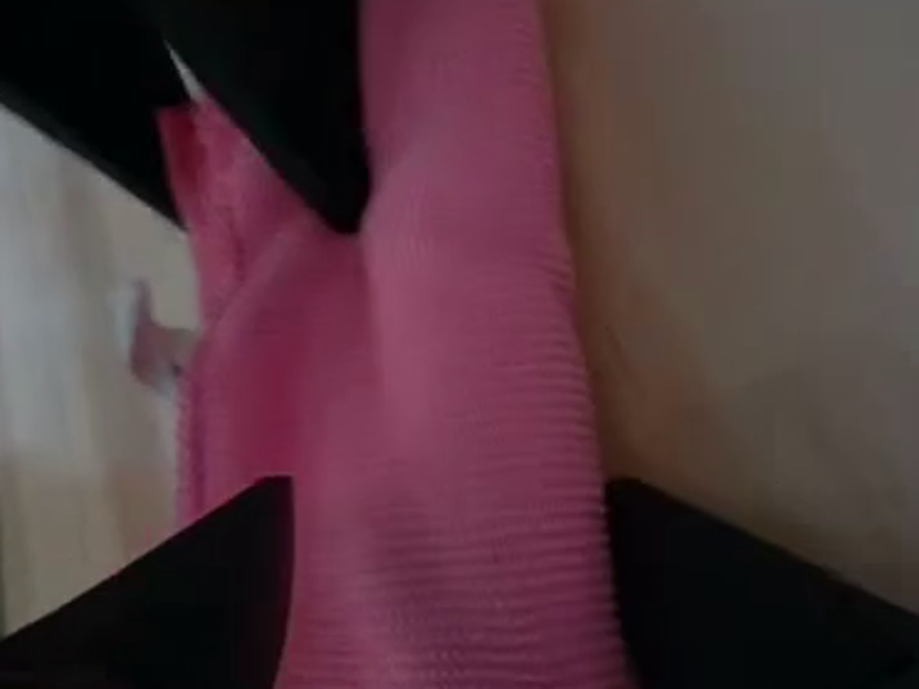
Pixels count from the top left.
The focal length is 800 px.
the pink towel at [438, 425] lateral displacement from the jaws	left by 0.4 centimetres
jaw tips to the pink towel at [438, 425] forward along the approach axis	1.0 centimetres
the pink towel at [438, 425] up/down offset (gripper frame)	up by 1.0 centimetres
